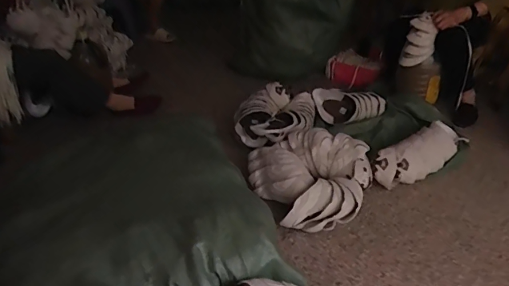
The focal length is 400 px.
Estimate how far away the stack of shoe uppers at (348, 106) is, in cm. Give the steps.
Edge pixels: (315, 106), (385, 108)
True size ≈ 30.2 cm
Apparent size = √((385 - 315)² + (108 - 106)²) = 70 px
Distance = focal length × true size / apparent size = 400 × 30.2 / 70 = 172.6 cm
